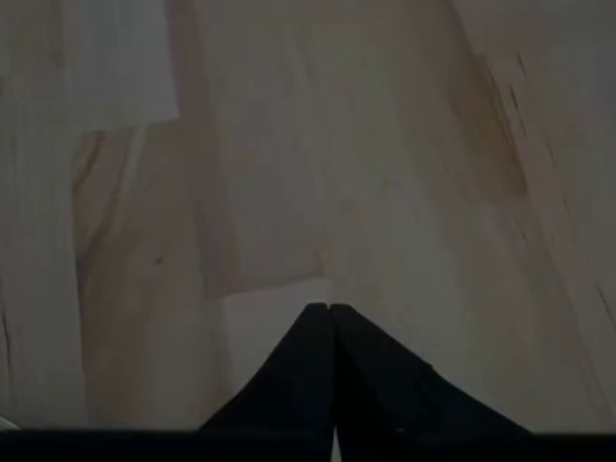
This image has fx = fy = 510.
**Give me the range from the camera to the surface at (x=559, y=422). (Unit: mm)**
186 mm

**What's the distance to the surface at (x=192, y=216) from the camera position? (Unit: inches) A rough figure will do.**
8 in

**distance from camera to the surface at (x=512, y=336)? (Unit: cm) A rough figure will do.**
20 cm

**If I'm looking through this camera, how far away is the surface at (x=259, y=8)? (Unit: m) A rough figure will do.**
0.24 m

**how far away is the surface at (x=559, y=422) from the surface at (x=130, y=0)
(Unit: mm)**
253 mm

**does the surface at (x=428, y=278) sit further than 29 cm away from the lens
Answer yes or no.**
no

